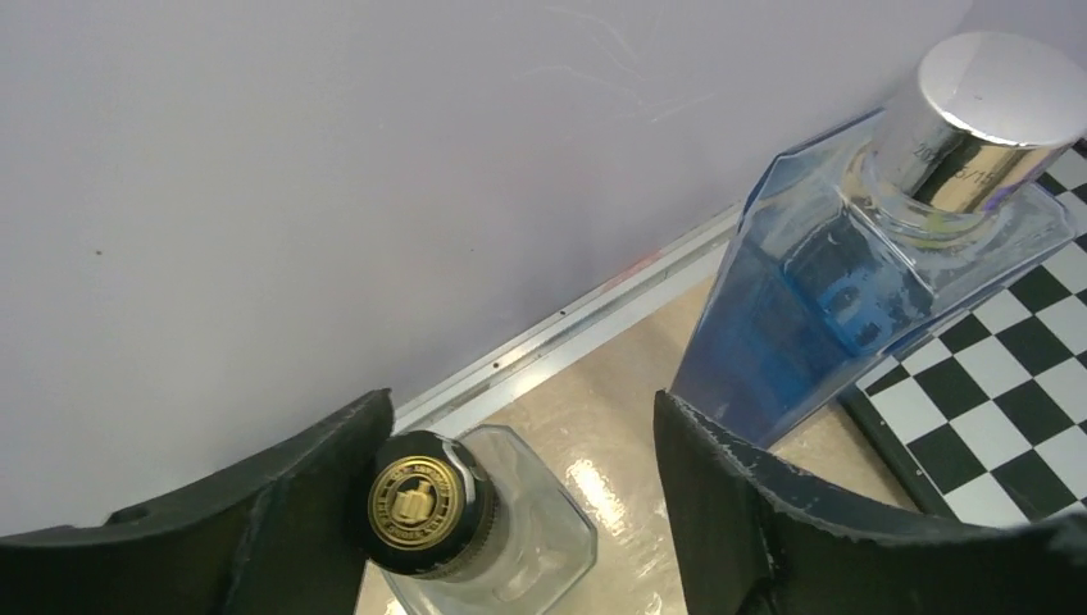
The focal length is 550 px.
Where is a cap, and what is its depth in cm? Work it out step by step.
Pixel: (983, 121)
Endpoints: (915, 76), (1040, 171)
Apparent size = sqrt((1040 - 915)^2 + (171 - 76)^2) = 157 px
Physical size: about 3.1 cm
Depth = focal length * physical size / apparent size = 550 * 3.1 / 157 = 10.9 cm
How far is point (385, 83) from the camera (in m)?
0.232
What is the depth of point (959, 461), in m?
0.348
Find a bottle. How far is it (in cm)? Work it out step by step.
Pixel: (900, 217)
Endpoints: (813, 139), (941, 322)
Apparent size = sqrt((941 - 813)^2 + (322 - 139)^2) = 223 px
Physical size: about 5.6 cm
Depth = focal length * physical size / apparent size = 550 * 5.6 / 223 = 13.8 cm
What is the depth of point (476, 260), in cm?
36.6
